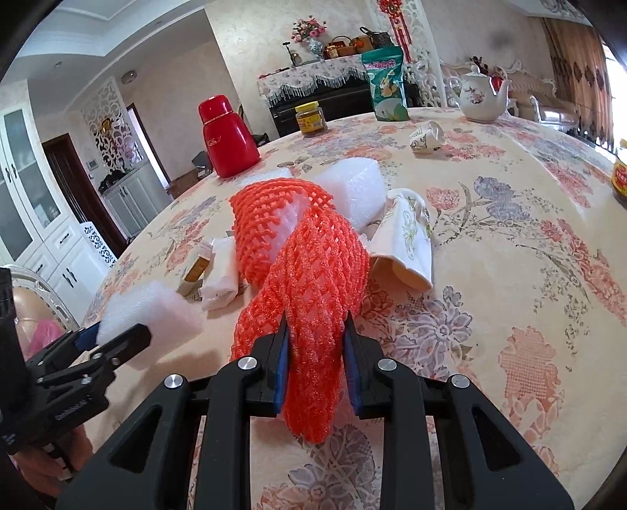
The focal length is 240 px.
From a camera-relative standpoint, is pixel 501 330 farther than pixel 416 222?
No

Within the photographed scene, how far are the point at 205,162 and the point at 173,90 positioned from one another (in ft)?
4.83

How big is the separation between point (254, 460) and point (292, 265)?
0.12m

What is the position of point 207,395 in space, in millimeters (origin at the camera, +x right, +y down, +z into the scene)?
(-35, 44, 64)

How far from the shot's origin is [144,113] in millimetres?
2768

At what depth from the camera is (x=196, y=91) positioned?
282.5 cm

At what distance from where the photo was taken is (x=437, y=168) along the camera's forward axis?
0.32 meters

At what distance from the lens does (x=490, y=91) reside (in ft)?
1.29

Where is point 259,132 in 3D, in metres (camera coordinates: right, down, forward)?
(-0.624, -1.408, 2.374)

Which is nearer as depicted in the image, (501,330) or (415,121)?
(501,330)

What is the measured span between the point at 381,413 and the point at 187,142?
4387 millimetres

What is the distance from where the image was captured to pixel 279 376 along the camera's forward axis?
0.244ft

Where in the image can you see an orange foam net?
(314, 283)

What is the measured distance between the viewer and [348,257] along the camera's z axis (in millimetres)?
130

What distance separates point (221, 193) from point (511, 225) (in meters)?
0.54

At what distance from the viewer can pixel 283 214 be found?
0.542ft

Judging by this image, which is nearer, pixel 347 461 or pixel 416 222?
pixel 347 461

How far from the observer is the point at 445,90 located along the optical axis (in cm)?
164.5

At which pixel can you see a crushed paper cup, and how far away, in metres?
(408, 239), 0.173 metres
